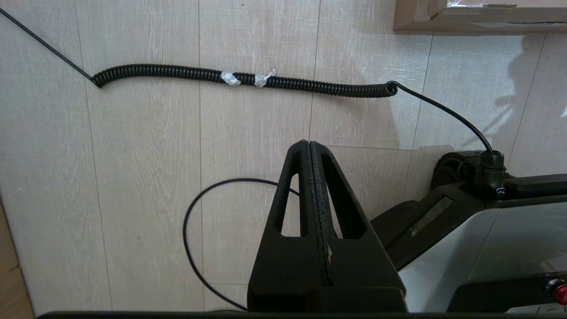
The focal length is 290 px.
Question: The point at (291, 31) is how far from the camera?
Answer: 49 centimetres from the camera.

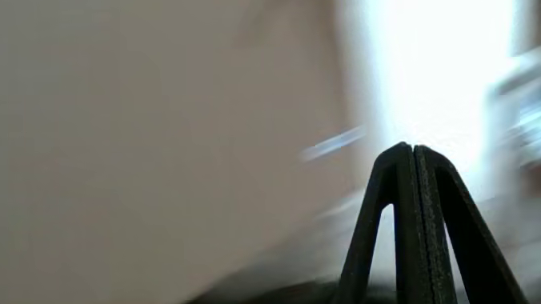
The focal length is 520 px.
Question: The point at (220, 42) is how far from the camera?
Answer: 36 centimetres from the camera.

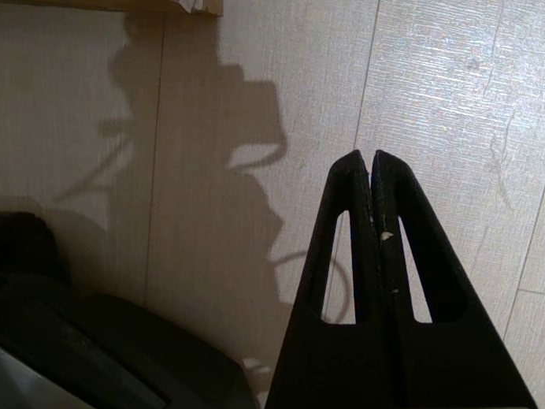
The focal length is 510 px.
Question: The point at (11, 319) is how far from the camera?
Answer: 34 centimetres from the camera.

